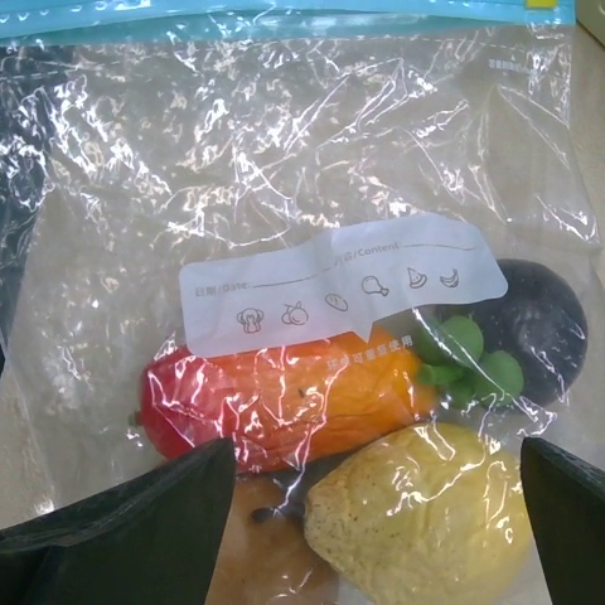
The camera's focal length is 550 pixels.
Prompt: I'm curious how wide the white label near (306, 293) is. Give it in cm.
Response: Approx. 3.9 cm

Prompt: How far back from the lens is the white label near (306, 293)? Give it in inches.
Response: Approx. 8.1 in

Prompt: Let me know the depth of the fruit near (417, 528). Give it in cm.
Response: Approx. 18.5 cm

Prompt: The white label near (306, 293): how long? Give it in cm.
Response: Approx. 11.9 cm

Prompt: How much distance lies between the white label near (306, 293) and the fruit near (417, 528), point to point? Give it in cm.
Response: Approx. 9.2 cm

